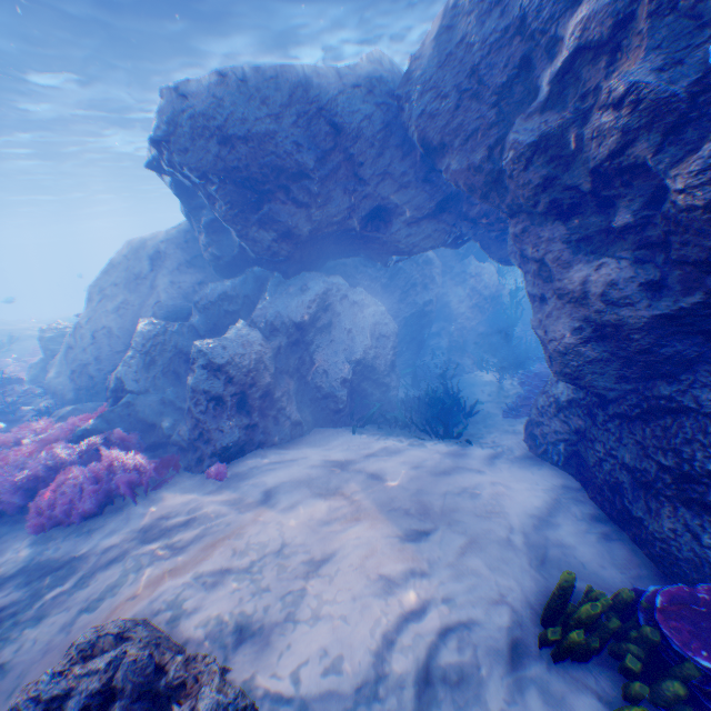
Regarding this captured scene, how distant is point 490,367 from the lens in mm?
13984

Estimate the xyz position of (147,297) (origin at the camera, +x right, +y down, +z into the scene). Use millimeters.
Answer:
(-5681, -1591, 9695)

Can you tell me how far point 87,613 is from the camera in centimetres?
375

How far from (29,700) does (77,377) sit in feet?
30.2

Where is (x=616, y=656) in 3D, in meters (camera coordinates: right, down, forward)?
(2.41, 2.78, 3.29)

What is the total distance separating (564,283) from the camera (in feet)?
17.6

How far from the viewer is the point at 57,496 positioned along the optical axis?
17.1ft

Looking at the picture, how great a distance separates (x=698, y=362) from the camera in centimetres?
429

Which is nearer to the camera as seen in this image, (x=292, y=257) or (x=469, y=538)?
(x=469, y=538)

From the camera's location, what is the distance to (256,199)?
24.4 ft

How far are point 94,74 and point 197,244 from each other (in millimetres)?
10391

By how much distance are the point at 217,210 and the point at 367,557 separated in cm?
724

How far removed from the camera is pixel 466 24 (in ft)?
17.7

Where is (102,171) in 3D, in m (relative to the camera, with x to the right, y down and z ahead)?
(-19.91, -14.48, 28.00)

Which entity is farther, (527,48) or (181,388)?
(181,388)

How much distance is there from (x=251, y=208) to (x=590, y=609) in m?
8.19

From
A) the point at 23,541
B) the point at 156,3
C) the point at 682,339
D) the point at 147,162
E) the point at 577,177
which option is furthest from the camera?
the point at 156,3

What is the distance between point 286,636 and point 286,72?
321 inches

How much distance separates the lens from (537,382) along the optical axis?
1059 cm

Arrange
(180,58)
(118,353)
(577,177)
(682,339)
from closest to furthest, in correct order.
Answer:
(682,339) < (577,177) < (118,353) < (180,58)

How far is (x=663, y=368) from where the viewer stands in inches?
176

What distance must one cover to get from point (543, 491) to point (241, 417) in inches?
219
